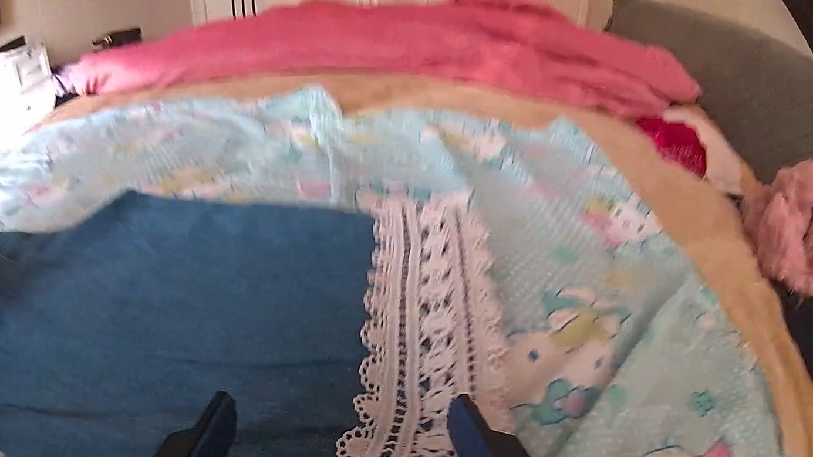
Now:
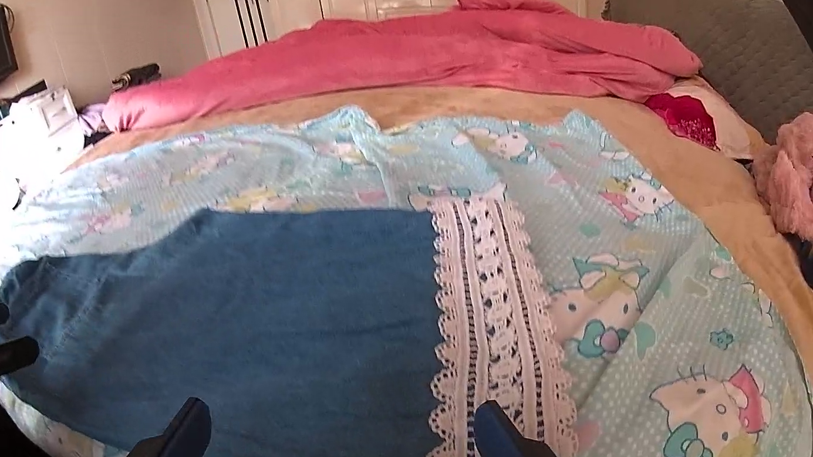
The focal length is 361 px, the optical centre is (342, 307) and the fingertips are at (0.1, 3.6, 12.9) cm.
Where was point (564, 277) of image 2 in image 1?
[529, 314]
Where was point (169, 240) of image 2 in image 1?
[87, 224]
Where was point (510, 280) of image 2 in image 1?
[459, 316]
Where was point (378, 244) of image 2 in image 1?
[305, 253]
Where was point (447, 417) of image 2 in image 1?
out of view
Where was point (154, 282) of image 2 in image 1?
[61, 273]
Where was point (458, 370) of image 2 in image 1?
[377, 431]
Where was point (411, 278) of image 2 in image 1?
[335, 301]
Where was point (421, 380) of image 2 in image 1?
[327, 435]
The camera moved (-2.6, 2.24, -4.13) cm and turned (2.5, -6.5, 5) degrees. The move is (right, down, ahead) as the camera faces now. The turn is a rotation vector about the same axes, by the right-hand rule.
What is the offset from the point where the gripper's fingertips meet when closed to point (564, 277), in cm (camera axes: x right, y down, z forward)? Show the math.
Same point in image 1: (529, 314)
Lens distortion: too large to triangulate
Estimated depth ≈ 21.6 cm
Right of the camera ≈ 15.5 cm
Down from the camera ≈ -2.1 cm
Offset = (right, down, depth) − fingertips = (15.5, -2.1, 21.6) − (0.1, 3.6, 12.9) = (15.4, -5.7, 8.7) cm
Is that point where the fingertips would close? no
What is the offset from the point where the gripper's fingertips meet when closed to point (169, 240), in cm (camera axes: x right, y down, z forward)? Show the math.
Same point in image 1: (87, 224)
Lens distortion: too large to triangulate
Estimated depth ≈ 30.7 cm
Right of the camera ≈ -16.2 cm
Down from the camera ≈ -6.3 cm
Offset = (right, down, depth) − fingertips = (-16.2, -6.3, 30.7) − (0.1, 3.6, 12.9) = (-16.3, -9.9, 17.8) cm
Is that point where the fingertips would close? no
